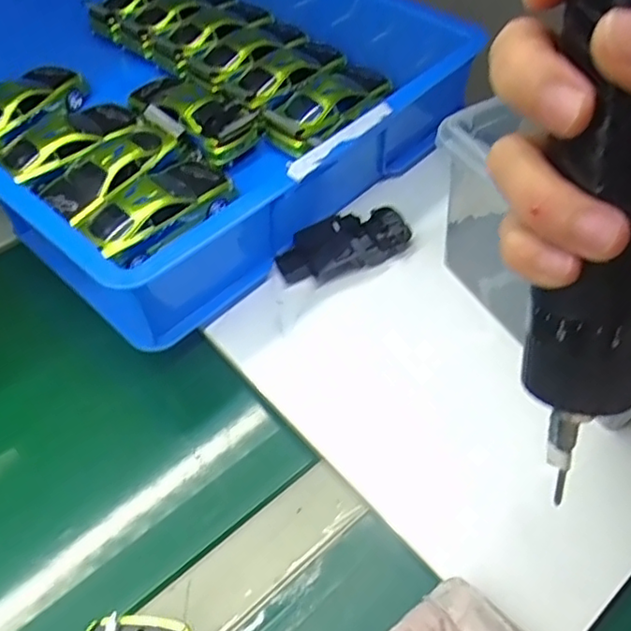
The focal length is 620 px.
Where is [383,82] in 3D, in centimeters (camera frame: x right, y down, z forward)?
(6.1, -20.8, 55.7)

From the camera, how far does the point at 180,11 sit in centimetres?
61.4

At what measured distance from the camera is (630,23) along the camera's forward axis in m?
0.124

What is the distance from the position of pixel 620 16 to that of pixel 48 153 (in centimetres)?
45.4

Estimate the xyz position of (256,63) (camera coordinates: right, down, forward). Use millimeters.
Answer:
(-53, -228, 563)

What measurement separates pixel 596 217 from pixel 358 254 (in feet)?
0.984

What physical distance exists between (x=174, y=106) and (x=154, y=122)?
0.024 m

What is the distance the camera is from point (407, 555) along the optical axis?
342 mm

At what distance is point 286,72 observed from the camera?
54.3 cm

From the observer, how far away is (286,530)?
0.355m

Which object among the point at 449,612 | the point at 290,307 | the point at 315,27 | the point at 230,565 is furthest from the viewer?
the point at 315,27

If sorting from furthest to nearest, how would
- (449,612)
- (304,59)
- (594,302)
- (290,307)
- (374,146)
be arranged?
(304,59), (374,146), (290,307), (449,612), (594,302)

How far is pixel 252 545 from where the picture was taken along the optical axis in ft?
1.141

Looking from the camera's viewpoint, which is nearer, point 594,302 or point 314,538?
point 594,302

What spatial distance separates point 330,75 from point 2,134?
0.285 m

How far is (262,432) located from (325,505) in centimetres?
6.2

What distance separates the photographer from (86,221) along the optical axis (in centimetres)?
44.1

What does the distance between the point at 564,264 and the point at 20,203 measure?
350mm

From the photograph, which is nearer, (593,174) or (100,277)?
(593,174)

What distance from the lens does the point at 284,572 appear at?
34.2 cm

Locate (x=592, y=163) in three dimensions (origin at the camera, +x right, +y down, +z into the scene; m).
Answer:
(0.067, -0.037, 0.150)

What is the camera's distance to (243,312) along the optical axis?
17.05 inches

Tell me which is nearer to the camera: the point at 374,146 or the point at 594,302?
the point at 594,302
